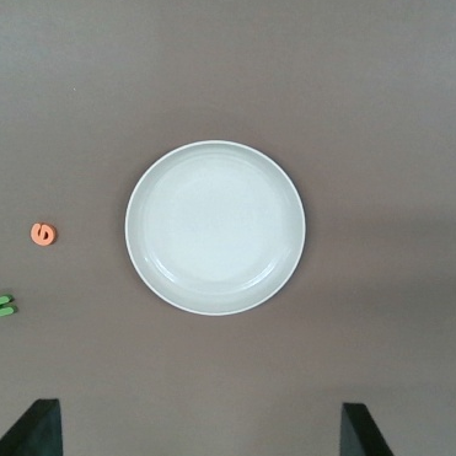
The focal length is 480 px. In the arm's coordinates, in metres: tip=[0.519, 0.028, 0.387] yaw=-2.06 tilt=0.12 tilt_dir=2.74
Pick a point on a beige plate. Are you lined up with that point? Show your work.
Beige plate: pixel (215, 226)
Spot straight below the gripper: (219, 212)
Gap right in the image: about -0.005 m
Gap up in the image: about -0.016 m
Image right, in the arm's axes = (cos(yaw), sin(yaw)) = (cos(-2.06), sin(-2.06)) = (-0.470, -0.883)
Image up, in the arm's axes = (-sin(yaw), cos(yaw)) = (0.883, -0.470)
Move = gap right * image right + gap up * image up = -0.005 * (-0.470, -0.883) + (-0.016) * (0.883, -0.470) = (-0.012, 0.012) m
Target = tip + move = (0.519, 0.028) + (-0.012, 0.012) = (0.507, 0.040) m
Distance to move = sqrt((-0.012)^2 + 0.012^2) = 0.017 m
Lined up (within 0.02 m)? 0.017 < 0.02, so yes
